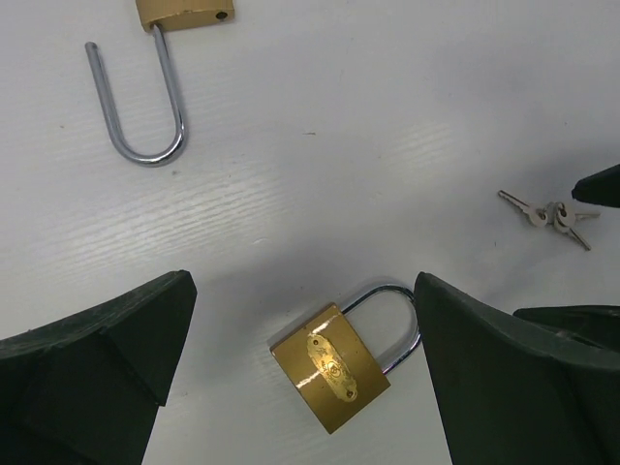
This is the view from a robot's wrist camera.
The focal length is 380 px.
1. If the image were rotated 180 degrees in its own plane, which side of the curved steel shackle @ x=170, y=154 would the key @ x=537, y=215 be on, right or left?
Left.
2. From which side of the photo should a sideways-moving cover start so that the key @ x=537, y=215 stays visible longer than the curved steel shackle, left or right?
Left.
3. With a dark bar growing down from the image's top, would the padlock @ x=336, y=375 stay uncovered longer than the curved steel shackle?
Yes.
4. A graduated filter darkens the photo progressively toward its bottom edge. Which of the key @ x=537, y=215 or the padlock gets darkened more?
The padlock.
